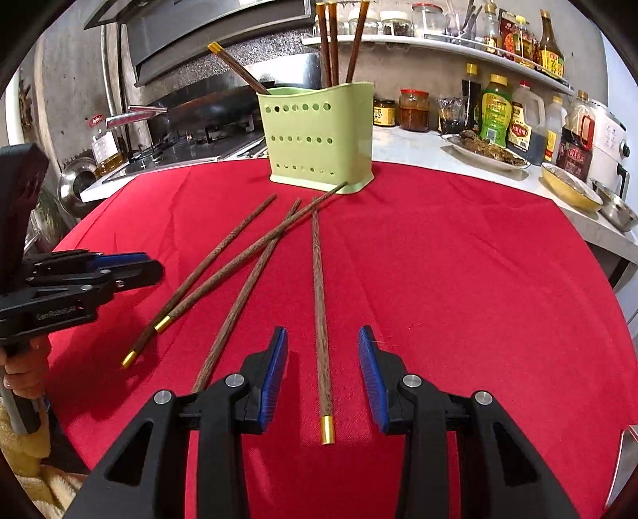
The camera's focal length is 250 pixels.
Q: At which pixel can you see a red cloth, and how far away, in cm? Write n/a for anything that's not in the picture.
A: (x=457, y=279), 17.9cm
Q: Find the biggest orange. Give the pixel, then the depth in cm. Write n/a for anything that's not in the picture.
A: n/a
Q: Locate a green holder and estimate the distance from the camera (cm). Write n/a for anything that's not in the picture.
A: (x=319, y=139), 25.9cm
